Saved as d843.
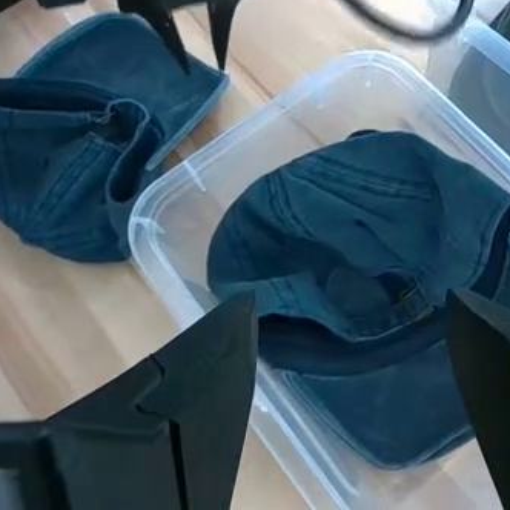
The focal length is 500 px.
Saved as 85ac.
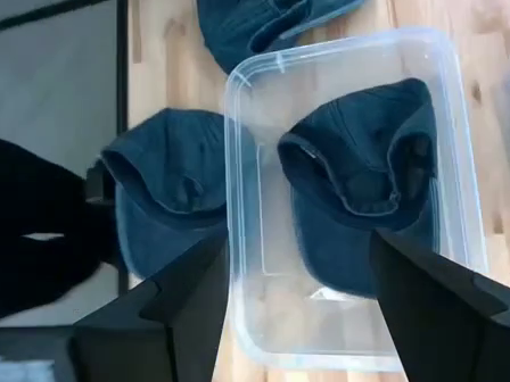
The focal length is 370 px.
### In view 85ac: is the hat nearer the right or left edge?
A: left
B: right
A

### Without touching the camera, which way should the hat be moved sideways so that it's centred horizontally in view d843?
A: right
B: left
B

